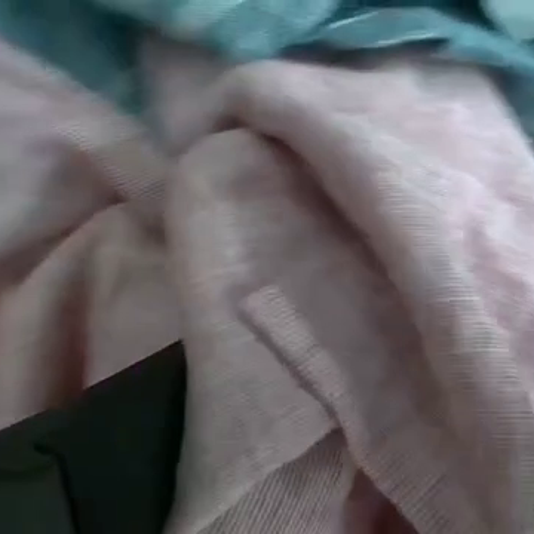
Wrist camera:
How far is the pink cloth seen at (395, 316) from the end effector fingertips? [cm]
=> roughly 0.7 centimetres
